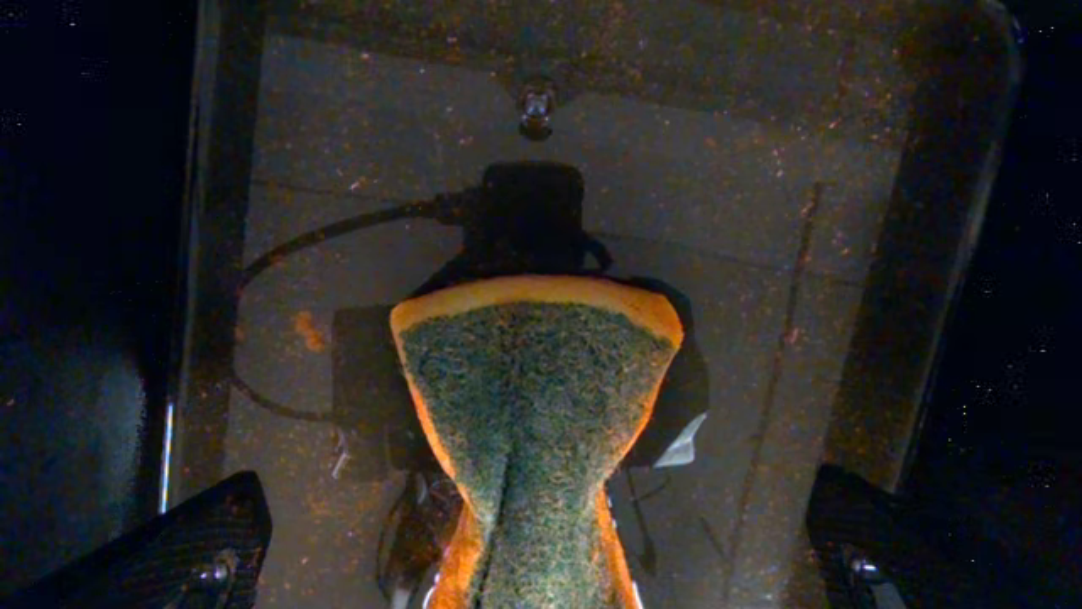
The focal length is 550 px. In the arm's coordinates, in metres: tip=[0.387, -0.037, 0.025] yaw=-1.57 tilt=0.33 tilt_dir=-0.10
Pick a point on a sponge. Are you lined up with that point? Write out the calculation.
Sponge: at (533, 422)
Spot straight below the gripper: (537, 487)
Error right in the image ≈ -0.001 m
Error up in the image ≈ 0.012 m
Image right, in the arm's axes = (cos(yaw), sin(yaw)) = (cos(-1.57), sin(-1.57)) = (0.001, -1.000)
Image up, in the arm's axes = (-sin(yaw), cos(yaw)) = (1.000, 0.001)
Move = error right * image right + error up * image up = -0.001 * (0.001, -1.000) + 0.012 * (1.000, 0.001) = (0.012, 0.001) m
Target = tip + move = (0.387, -0.037) + (0.012, 0.001) = (0.399, -0.036) m
Length of the move = sqrt(0.012^2 + 0.001^2) = 0.012 m
Lined up (within 0.02 m)? 0.012 < 0.02, so yes
